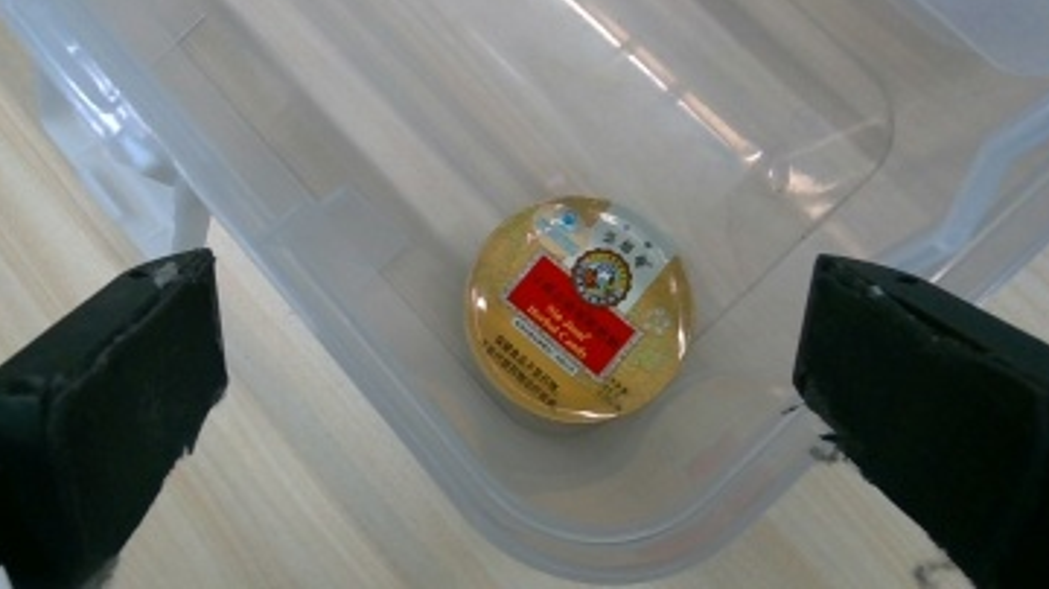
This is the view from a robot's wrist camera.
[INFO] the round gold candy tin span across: 6.7 cm
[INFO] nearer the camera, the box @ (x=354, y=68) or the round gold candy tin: The round gold candy tin
